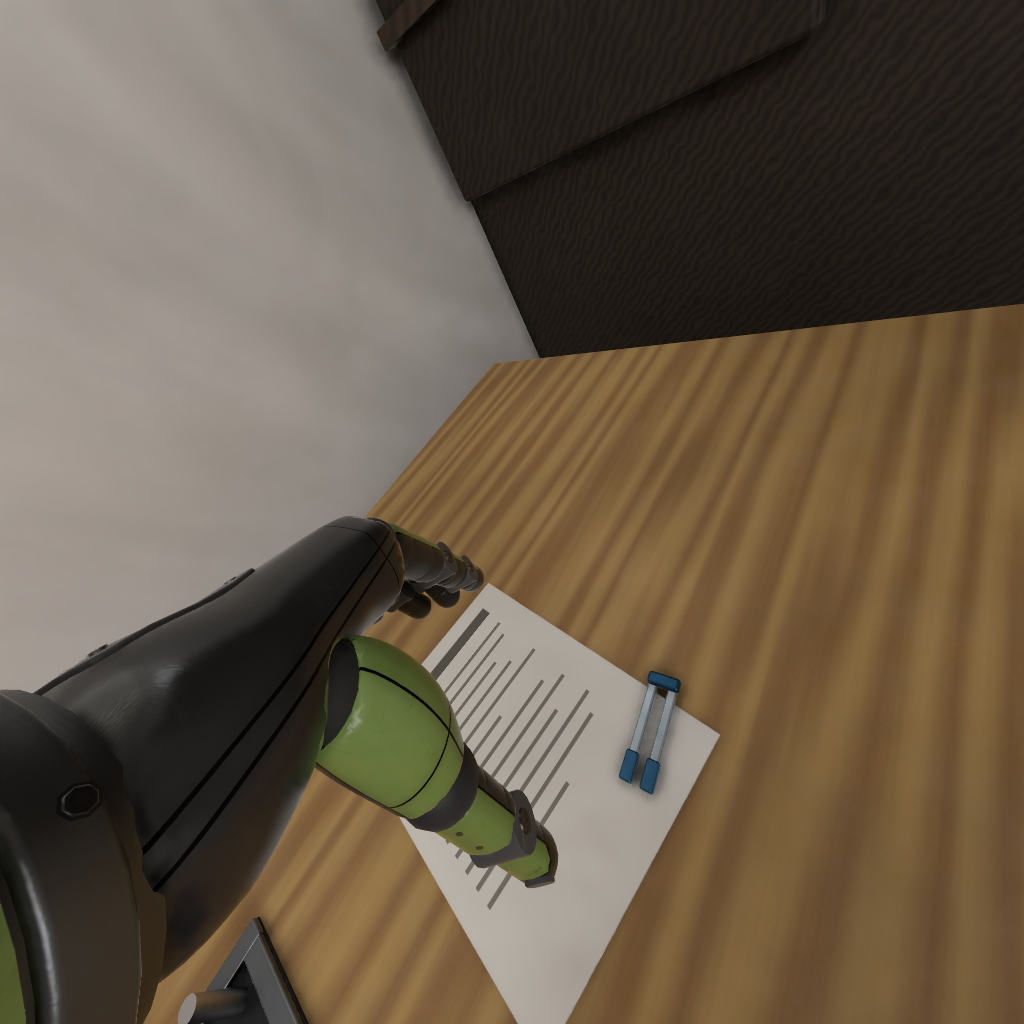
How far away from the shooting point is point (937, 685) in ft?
0.888

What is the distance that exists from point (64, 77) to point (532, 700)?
103.3 cm

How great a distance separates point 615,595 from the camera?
0.415 m

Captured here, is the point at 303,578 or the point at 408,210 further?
the point at 408,210

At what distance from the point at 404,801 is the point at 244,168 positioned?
104.7cm

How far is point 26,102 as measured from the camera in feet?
1.809

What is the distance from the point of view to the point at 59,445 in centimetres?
62.0

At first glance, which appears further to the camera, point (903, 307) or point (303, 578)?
point (903, 307)

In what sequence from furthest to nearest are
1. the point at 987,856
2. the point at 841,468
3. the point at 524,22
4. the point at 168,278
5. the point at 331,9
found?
1. the point at 331,9
2. the point at 524,22
3. the point at 168,278
4. the point at 841,468
5. the point at 987,856

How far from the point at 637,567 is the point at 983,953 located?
0.293 m

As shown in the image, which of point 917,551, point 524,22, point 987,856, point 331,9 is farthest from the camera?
point 331,9

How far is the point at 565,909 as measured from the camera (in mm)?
279

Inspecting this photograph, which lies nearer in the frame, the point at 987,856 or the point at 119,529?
the point at 987,856

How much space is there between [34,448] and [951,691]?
3.497 feet

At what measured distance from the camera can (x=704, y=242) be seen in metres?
0.916

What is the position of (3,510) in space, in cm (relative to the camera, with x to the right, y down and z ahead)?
(-73.3, -0.2, 58.9)

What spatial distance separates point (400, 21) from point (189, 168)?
0.523 meters

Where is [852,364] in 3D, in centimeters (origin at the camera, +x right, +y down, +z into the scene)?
(39.3, -17.0, 47.2)

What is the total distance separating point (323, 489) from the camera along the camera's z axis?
36.76 inches

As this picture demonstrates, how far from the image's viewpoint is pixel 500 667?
16.46 inches

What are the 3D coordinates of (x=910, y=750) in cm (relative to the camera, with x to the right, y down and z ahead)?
(25.1, 15.0, 25.7)

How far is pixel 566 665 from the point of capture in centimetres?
38.9

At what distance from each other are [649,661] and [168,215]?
97.6cm
